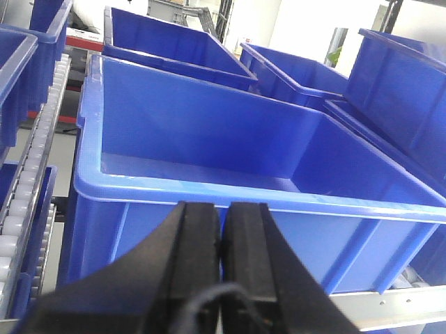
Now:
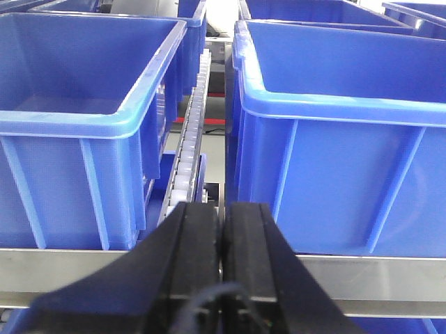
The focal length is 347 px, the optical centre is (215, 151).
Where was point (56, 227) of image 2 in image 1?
out of view
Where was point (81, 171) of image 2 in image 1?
out of view
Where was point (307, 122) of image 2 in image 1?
[139, 204]
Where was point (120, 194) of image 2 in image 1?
out of view
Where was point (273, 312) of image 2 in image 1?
on the gripper
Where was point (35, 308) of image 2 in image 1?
on the gripper
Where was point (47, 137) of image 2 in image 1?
out of view
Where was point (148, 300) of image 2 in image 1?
on the gripper
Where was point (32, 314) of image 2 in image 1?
on the gripper
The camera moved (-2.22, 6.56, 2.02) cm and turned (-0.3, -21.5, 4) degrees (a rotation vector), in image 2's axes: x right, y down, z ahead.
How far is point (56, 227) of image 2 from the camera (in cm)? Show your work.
In image 1: out of view, so can't triangulate
Depth by eye ≈ 33.5 cm
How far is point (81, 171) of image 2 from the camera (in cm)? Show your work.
In image 1: out of view, so can't triangulate
Depth by eye ≈ 29.6 cm
